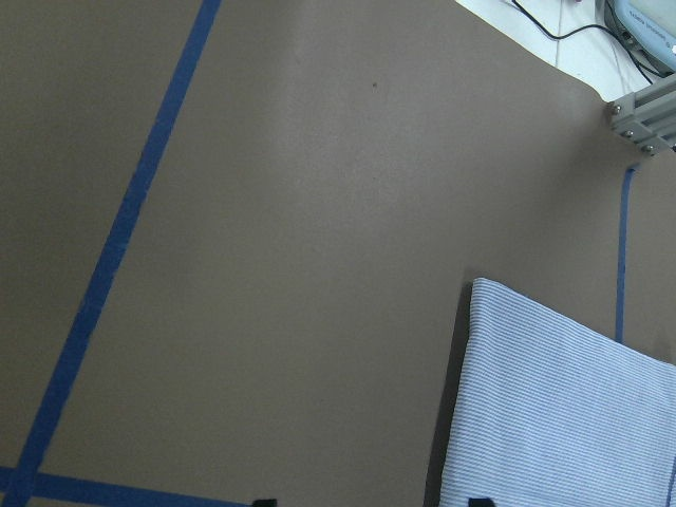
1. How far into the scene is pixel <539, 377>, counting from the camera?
Approximately 36.7 centimeters
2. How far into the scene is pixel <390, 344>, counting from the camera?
Approximately 31.4 centimeters
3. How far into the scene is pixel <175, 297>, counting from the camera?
Approximately 25.9 centimeters
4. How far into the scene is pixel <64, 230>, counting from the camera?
Approximately 24.1 centimeters
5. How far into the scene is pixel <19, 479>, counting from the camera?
Approximately 21.3 centimeters
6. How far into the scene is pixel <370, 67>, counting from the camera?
Approximately 35.2 centimeters
